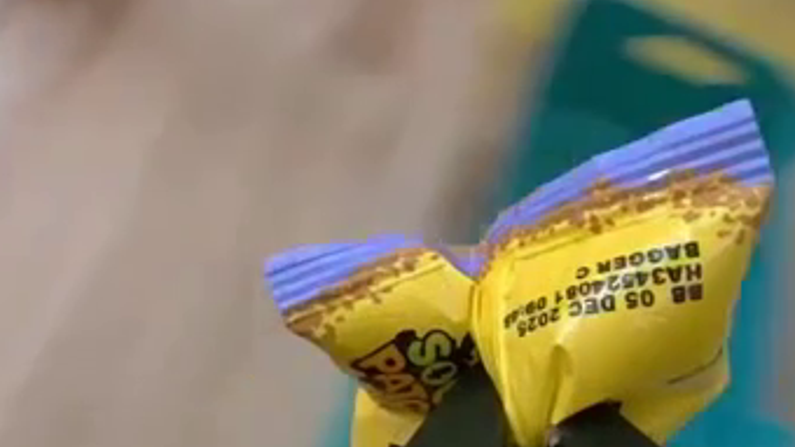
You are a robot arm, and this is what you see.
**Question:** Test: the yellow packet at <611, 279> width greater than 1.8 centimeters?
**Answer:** Yes.

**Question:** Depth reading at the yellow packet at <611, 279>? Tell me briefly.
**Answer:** About 9 centimeters from the camera.

